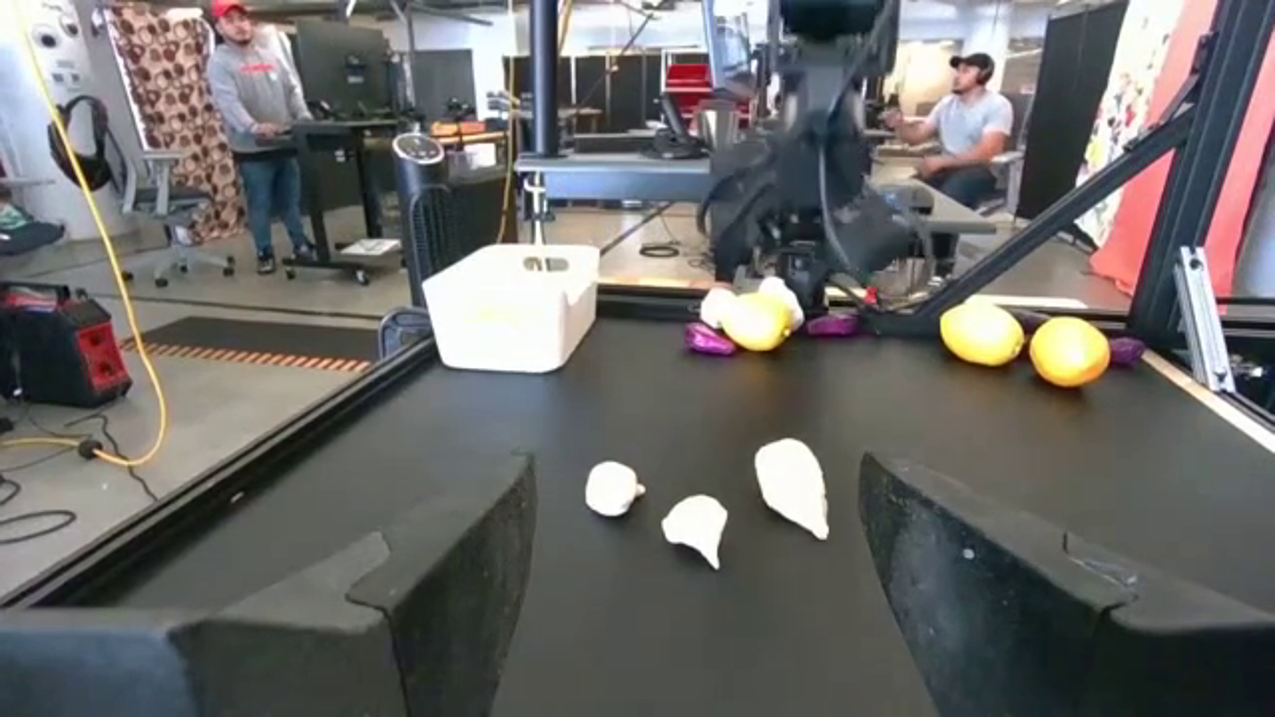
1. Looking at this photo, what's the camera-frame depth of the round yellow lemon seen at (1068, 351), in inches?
around 22.1 in
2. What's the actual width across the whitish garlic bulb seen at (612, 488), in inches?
around 1.3 in
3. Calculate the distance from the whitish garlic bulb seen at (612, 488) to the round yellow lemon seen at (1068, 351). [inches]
around 17.1 in
